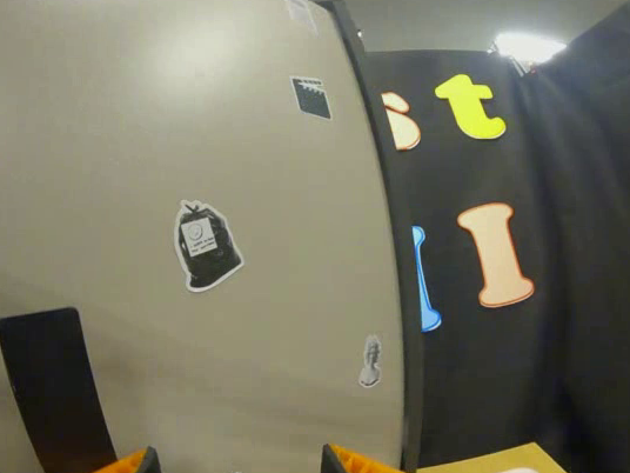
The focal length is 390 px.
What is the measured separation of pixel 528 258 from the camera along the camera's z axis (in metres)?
0.923

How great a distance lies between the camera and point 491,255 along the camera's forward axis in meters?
0.941

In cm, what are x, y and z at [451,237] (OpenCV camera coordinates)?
(37.3, -0.7, 97.0)

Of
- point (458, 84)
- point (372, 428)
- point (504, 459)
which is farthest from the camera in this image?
point (458, 84)

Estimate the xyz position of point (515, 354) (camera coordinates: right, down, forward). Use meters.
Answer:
(0.550, 0.321, 0.848)

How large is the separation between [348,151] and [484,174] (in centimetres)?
85.4

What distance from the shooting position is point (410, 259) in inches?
14.50

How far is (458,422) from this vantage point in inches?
31.86

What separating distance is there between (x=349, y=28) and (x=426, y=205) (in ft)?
2.267

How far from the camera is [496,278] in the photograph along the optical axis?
36.15 inches

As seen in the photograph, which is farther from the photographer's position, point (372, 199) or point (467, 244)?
point (467, 244)

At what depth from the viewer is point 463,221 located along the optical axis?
0.982 meters

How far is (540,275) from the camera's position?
903 mm

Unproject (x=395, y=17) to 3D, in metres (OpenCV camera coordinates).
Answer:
(0.393, -1.039, 1.291)

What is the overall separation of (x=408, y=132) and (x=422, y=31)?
614mm

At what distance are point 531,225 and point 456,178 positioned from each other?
0.267m

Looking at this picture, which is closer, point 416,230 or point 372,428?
point 372,428

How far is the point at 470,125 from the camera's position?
3.555 ft

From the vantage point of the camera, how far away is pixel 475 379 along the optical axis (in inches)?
33.10

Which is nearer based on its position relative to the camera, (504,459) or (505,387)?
(504,459)

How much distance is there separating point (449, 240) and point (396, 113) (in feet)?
1.571

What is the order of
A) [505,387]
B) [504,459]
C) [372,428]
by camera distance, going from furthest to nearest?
[505,387] → [504,459] → [372,428]

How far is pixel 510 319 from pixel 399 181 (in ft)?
2.390
